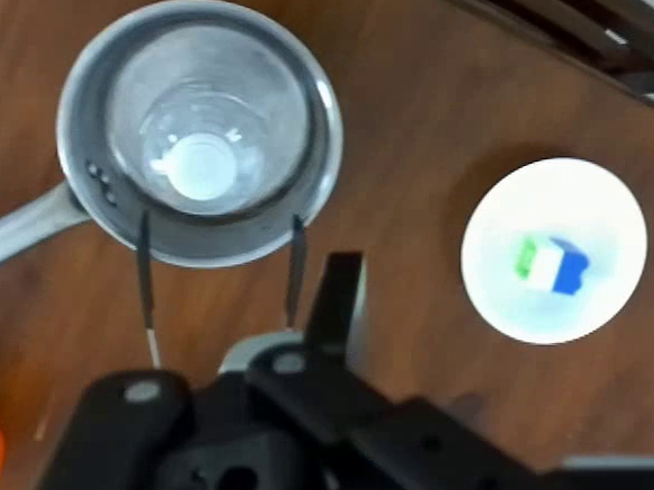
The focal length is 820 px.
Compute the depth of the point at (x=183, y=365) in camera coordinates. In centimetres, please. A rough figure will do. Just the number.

61

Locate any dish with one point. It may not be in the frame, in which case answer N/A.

(x=491, y=250)

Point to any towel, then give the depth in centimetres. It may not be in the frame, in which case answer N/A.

N/A

